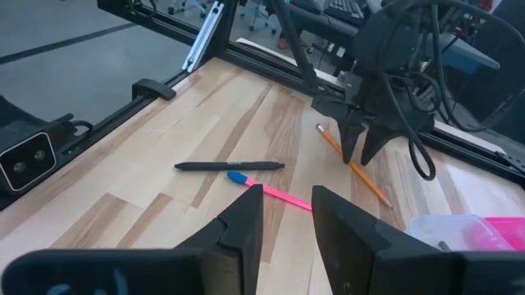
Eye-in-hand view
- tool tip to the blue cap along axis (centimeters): 20
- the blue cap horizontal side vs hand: left
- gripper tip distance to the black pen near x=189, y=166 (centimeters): 23
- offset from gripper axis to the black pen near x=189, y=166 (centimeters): left by 10, then down by 7
